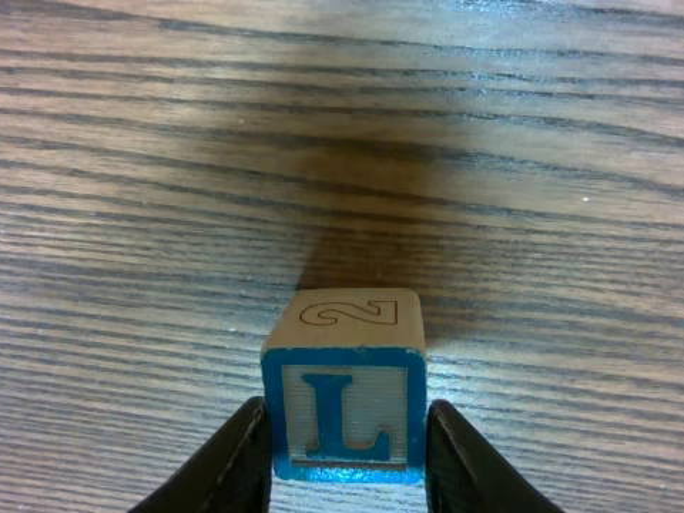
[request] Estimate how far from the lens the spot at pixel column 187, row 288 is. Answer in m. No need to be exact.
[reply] 0.12 m
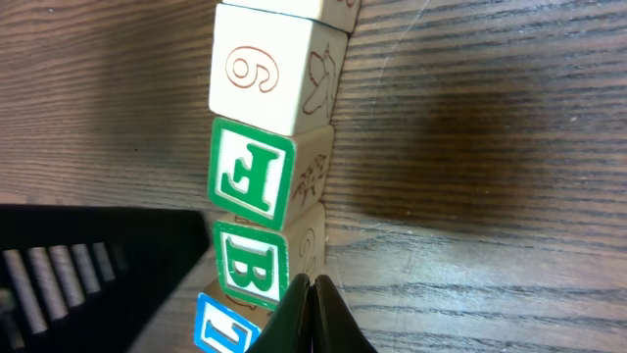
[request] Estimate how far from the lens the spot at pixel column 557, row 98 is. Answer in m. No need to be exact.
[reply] 0.08 m
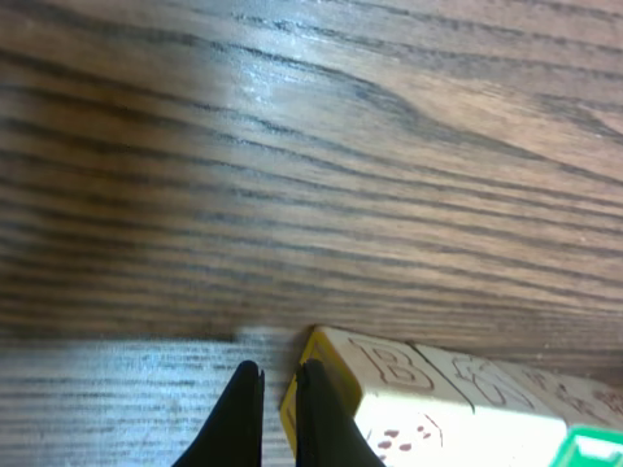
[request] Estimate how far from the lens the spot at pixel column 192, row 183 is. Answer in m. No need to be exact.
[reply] 0.09 m
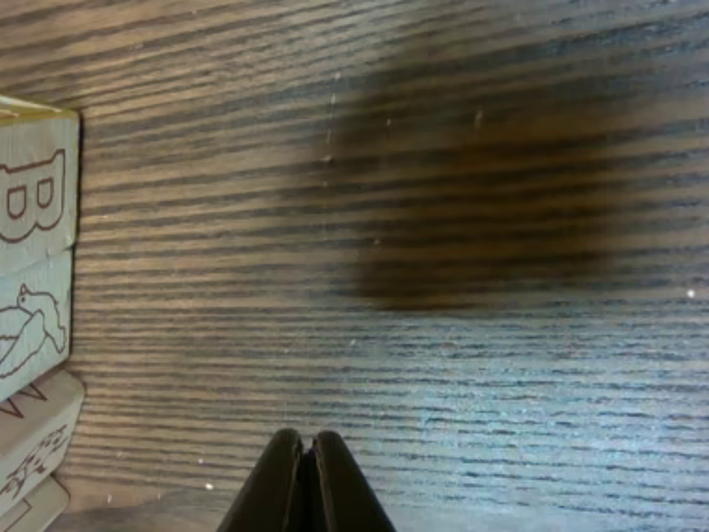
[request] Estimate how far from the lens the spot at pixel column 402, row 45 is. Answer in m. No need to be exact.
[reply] 0.10 m
